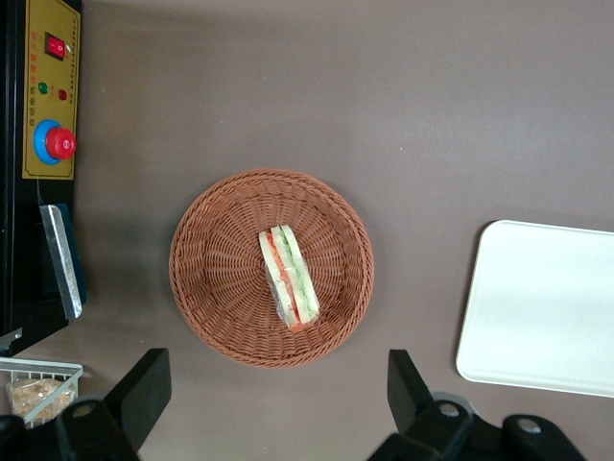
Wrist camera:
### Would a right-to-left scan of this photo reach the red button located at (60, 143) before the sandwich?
no

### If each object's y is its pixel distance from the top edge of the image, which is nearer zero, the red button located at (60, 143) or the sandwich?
the red button

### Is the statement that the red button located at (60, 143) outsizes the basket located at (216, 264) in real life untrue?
yes

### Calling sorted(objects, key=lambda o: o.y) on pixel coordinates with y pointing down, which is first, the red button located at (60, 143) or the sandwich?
the red button

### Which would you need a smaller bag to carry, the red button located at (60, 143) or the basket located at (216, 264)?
the red button

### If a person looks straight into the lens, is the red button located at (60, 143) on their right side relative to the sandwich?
yes

